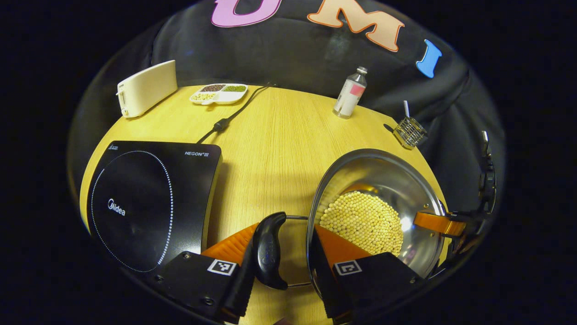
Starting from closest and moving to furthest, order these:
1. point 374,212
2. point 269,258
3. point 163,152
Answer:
point 269,258, point 163,152, point 374,212

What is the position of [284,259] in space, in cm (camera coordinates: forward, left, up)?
(13.5, 0.4, -12.6)

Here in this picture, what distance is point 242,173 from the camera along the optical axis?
0.681ft

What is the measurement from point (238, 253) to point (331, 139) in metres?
0.290

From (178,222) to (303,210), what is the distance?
152 millimetres

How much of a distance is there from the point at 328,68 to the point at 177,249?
61.3 centimetres

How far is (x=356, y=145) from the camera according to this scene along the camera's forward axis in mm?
314

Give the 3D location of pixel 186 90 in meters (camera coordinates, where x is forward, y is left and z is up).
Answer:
(0.377, 0.367, 0.298)

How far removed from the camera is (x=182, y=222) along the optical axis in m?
0.102

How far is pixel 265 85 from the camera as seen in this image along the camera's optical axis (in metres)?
0.477

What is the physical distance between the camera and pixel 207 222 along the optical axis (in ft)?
0.387

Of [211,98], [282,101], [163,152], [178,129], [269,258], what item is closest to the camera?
[269,258]

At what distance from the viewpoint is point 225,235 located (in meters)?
0.142

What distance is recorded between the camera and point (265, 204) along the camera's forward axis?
0.183m

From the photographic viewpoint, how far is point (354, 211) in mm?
180

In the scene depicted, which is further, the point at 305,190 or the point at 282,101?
the point at 282,101

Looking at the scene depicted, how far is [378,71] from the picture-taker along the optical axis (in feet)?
1.218

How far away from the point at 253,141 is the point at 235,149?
0.124ft

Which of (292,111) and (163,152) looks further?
(292,111)

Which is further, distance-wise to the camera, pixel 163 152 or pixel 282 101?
pixel 282 101

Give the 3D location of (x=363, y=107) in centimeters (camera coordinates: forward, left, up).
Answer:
(50.7, -30.5, 25.6)

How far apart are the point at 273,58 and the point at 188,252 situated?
0.568 meters

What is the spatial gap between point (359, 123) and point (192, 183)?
44.7cm
